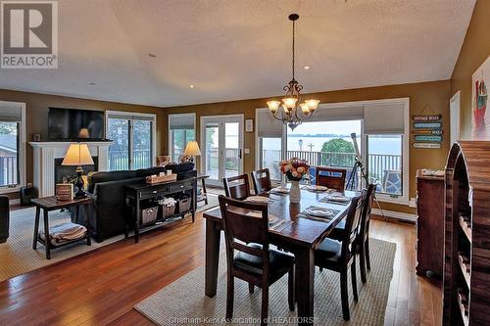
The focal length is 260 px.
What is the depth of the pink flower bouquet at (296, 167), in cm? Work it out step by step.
Edges: (279, 167), (309, 167)
Actual size ≈ 31.6 cm
Size in the image = 309 - 279 = 30 px
Distance from the camera = focal length × actual size / size in the image = 260 × 31.6 / 30 = 273.9 cm
